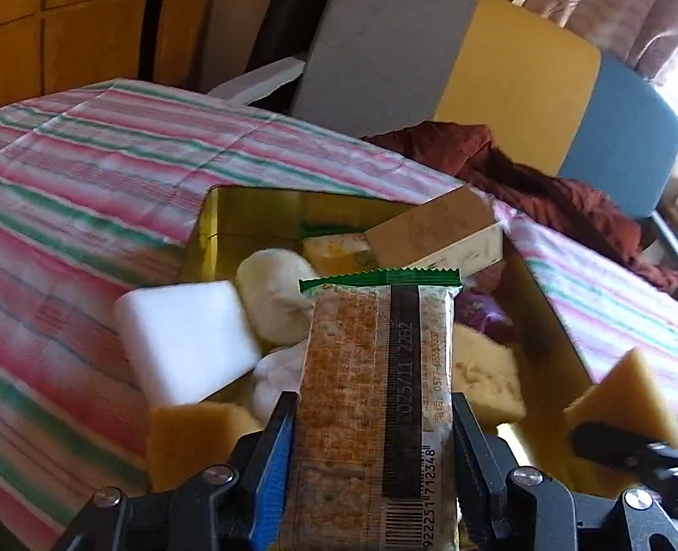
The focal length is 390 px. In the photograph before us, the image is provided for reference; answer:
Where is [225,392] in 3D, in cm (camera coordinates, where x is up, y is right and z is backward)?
(-6.3, -6.3, -19.7)

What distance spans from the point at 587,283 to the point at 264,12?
1.301m

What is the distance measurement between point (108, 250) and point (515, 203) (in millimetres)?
570

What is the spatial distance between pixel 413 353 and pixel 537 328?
0.228 meters

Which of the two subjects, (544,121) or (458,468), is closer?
(458,468)

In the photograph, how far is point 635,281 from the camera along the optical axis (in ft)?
1.612

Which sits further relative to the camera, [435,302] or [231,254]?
[231,254]

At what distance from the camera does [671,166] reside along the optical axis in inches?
32.02

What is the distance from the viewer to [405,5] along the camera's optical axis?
0.822m

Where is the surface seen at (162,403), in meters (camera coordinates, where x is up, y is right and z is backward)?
(-0.052, -0.075, -0.142)

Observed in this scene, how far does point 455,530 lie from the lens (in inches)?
3.08

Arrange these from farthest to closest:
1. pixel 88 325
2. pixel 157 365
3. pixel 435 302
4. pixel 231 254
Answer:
pixel 231 254 > pixel 88 325 > pixel 157 365 > pixel 435 302

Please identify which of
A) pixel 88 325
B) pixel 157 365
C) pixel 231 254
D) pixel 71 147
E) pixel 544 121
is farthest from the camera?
pixel 544 121

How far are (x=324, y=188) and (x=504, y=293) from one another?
224 mm

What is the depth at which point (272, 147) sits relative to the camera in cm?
47.3

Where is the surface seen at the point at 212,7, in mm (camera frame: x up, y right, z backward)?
(986, -483, -1110)

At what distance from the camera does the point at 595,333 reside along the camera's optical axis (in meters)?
0.357

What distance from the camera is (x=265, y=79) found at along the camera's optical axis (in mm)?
758

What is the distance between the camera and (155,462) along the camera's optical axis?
11.8 cm

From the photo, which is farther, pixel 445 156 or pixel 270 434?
pixel 445 156

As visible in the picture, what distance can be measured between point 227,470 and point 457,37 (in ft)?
3.463

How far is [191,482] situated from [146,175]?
39.1 centimetres

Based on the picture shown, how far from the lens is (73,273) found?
26.1 cm
